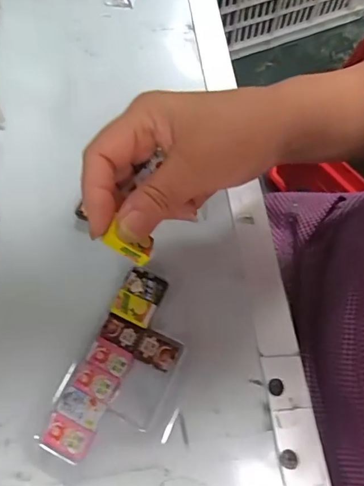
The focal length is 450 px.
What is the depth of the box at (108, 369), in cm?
27.7
